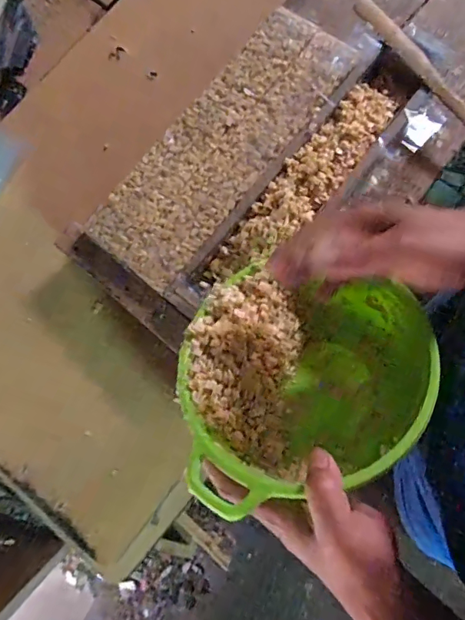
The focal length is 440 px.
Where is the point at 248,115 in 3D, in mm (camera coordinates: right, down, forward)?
(21, -237, 504)

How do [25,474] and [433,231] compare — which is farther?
[25,474]

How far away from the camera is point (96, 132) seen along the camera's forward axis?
65.5cm

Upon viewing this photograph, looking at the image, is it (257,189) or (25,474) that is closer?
(257,189)

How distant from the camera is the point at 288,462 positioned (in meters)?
0.411

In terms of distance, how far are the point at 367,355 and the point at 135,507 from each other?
1.099 ft

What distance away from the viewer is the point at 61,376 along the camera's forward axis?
0.611 metres

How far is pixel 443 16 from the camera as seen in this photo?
510mm

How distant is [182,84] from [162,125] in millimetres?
67

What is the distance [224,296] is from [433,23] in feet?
1.507

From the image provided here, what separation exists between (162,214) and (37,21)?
0.413m

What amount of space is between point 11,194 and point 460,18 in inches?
26.34

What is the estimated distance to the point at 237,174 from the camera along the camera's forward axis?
498 millimetres

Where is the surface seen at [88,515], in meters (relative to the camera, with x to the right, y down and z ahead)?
(-0.161, 0.228, 0.572)

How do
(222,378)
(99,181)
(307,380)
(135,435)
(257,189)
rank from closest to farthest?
(222,378), (307,380), (257,189), (135,435), (99,181)

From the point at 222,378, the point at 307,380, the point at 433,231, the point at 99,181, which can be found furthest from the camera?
the point at 99,181

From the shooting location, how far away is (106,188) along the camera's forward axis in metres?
0.667

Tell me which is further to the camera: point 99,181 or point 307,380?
point 99,181

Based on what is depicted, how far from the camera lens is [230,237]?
0.509 m

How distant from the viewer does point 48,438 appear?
1.950 feet

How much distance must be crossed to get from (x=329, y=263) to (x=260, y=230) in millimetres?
208

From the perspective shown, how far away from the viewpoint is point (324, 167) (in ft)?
1.545

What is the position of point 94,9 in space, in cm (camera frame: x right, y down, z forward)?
(-20.8, -46.3, 64.3)
